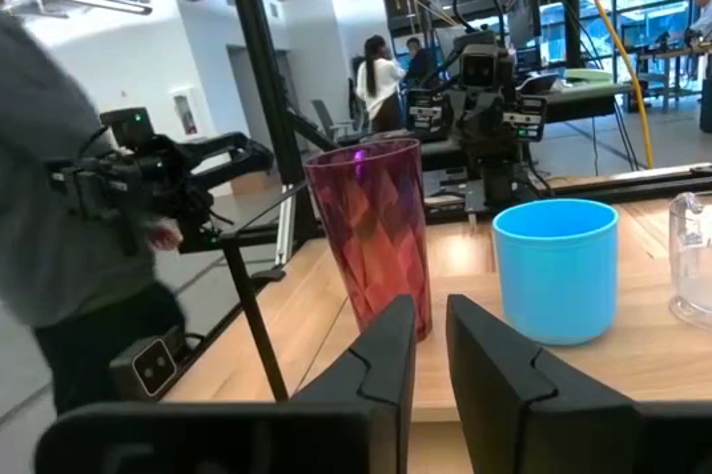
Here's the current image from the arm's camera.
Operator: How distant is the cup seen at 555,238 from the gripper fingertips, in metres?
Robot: 0.194 m.
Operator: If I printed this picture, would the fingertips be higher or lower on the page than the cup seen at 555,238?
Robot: Lower.
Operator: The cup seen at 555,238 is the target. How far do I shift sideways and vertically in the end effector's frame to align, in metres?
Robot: Right: 0.091 m, down: 0.043 m.
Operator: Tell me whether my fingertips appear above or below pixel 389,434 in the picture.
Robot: Above.
